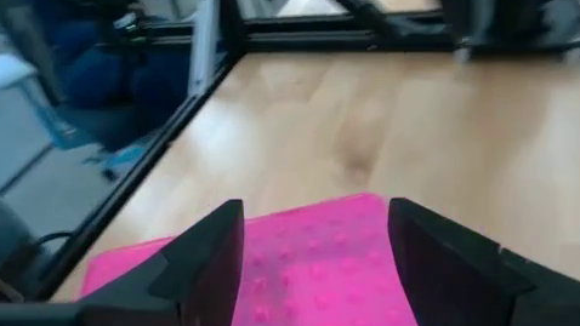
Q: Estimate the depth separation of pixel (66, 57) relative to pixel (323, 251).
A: Approximately 993 mm.
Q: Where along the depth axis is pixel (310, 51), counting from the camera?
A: Approximately 545 mm.
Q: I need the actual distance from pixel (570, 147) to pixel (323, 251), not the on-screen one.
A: Approximately 238 mm.
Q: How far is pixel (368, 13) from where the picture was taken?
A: Approximately 485 mm.
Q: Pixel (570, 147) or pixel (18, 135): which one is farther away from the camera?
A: Pixel (18, 135).
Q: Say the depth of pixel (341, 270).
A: Approximately 244 mm.
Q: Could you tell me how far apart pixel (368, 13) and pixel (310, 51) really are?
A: Approximately 97 mm.
